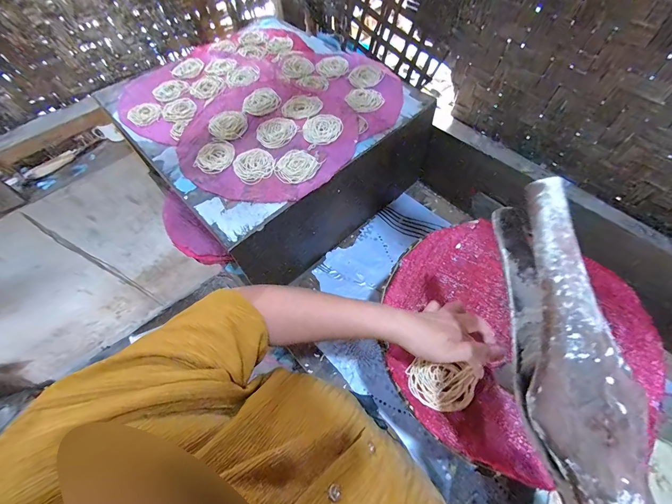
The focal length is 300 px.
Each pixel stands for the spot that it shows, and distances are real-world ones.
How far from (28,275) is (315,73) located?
1061 millimetres

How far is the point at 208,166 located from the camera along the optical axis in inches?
22.41

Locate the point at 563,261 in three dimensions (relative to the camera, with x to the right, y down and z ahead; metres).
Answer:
(0.160, 0.007, 0.214)

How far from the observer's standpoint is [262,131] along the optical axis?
61.0 centimetres

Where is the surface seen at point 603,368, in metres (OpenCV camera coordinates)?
(0.174, 0.076, 0.197)

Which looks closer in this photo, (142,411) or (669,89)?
(142,411)

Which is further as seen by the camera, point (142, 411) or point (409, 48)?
point (409, 48)

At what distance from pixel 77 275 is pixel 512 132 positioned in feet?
4.627

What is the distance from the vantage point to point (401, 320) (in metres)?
0.338

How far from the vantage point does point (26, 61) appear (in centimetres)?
77.3

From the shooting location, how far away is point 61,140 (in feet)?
2.809

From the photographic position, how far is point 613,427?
19.1cm

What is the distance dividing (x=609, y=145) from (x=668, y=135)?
83 mm

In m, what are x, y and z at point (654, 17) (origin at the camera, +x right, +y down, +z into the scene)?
(0.474, -0.349, 0.452)

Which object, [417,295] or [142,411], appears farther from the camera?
[417,295]

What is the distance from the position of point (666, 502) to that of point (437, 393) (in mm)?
392

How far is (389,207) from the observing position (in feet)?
2.591

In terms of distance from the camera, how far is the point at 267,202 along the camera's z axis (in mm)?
520

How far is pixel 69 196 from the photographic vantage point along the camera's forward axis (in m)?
0.882

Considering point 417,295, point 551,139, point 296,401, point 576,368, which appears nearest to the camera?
point 576,368

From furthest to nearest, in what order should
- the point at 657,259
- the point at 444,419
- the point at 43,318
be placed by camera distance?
the point at 43,318 → the point at 657,259 → the point at 444,419

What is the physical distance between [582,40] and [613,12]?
0.051 metres

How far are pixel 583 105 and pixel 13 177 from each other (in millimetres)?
1423
